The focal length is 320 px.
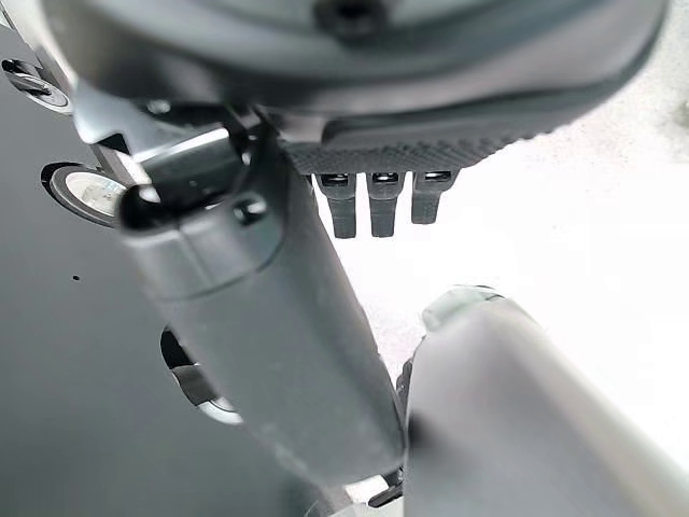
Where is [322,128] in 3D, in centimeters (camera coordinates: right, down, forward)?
(-0.4, -2.7, 6.3)

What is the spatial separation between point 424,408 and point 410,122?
134mm

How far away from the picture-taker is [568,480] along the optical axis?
8.2cm

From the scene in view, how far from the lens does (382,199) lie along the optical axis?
5.66 inches

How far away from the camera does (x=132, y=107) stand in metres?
0.051

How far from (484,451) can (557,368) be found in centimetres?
5.7

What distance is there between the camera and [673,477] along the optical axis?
143 millimetres

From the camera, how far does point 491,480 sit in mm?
121

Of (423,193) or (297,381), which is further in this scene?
(423,193)

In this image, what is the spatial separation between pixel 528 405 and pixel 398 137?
5.15 inches

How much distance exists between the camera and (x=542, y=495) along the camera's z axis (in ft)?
0.369

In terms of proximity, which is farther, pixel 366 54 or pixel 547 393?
pixel 547 393

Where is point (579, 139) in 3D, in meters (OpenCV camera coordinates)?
(0.300, -0.162, 0.416)

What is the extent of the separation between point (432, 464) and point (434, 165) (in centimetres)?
11.6

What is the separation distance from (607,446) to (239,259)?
109 millimetres

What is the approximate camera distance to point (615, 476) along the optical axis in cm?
8.2

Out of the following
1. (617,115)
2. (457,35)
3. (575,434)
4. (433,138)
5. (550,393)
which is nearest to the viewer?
(457,35)

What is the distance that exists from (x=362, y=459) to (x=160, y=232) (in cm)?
6.9

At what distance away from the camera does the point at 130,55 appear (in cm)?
4.5

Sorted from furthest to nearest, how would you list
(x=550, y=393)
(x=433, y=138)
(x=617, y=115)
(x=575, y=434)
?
(x=617, y=115)
(x=550, y=393)
(x=575, y=434)
(x=433, y=138)

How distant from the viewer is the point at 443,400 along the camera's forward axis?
15.6cm

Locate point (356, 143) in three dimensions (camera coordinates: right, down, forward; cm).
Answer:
(0.3, -2.7, 7.1)

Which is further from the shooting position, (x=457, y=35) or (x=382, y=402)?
(x=382, y=402)
